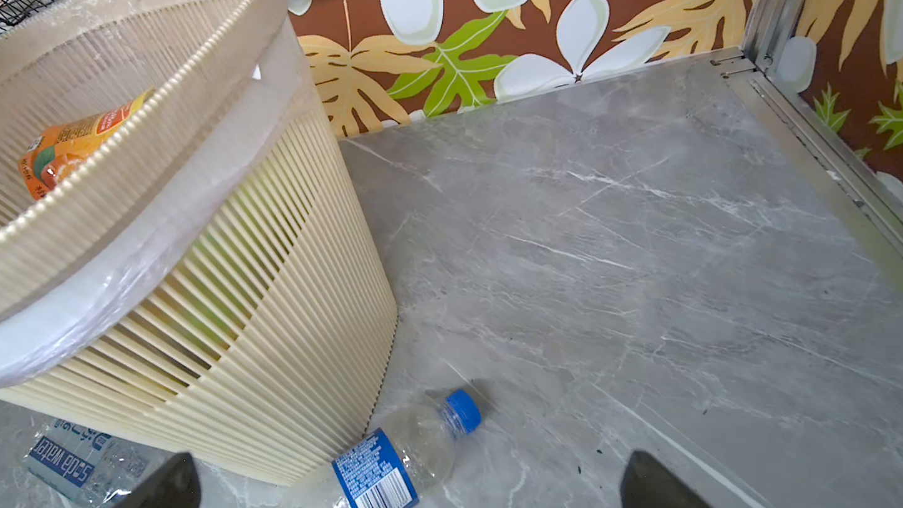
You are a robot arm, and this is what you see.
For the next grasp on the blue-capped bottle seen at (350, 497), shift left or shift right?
Relative to the end effector, the blue-capped bottle seen at (350, 497) falls on the left.
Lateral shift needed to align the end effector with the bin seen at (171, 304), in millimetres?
Measured left/right from the fingertips, the bin seen at (171, 304) sits 94 mm left.
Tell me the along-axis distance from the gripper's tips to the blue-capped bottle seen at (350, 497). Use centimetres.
Looking down the gripper's axis, the fingertips are behind the blue-capped bottle seen at (350, 497) by 11.4 cm.
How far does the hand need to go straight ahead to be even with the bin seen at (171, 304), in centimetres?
Only counting the approach direction, the bin seen at (171, 304) is forward of the fingertip plane by 8.1 cm.
